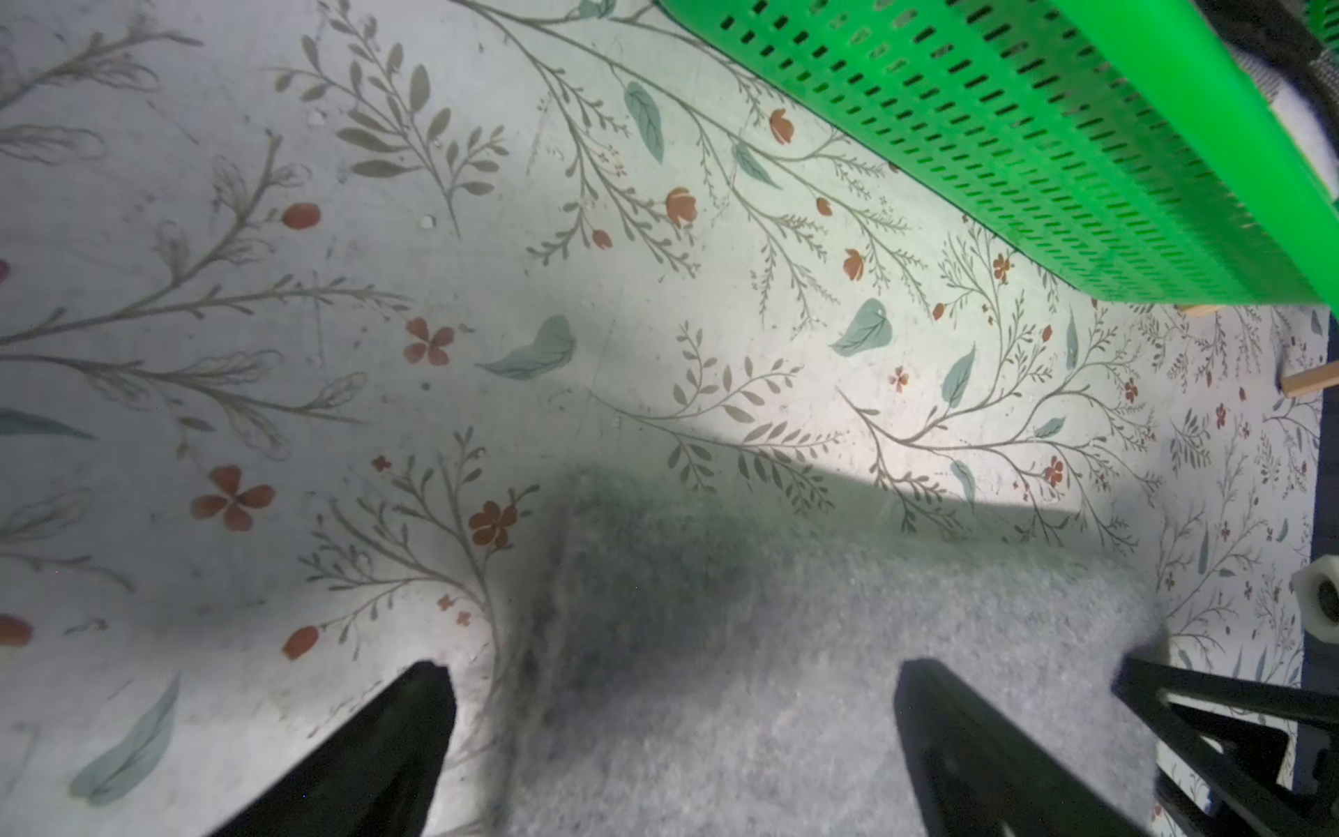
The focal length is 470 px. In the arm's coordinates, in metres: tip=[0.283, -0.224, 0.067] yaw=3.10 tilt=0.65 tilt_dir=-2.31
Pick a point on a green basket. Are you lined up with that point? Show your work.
Green basket: pixel (1137, 172)
Where the gripper would land, going straight down: (591, 594)
Gap right in the picture ≈ 0.147 m
Gap up in the picture ≈ 0.120 m
Picture right, in the arm's axes = (cos(yaw), sin(yaw)) = (cos(3.10), sin(3.10)) = (-0.999, 0.042)
Picture up, in the arm's axes = (-sin(yaw), cos(yaw)) = (-0.042, -0.999)
Move = gap right × picture right + gap up × picture up = 0.147 × (-0.999, 0.042) + 0.120 × (-0.042, -0.999) = (-0.152, -0.114) m
Goal = tip + move = (0.283, -0.224) + (-0.152, -0.114) = (0.131, -0.338) m
Length of the move = √((-0.152)² + (-0.114)²) = 0.190 m
Lined up (within 0.02 m)? 0.190 ≥ 0.02, so no
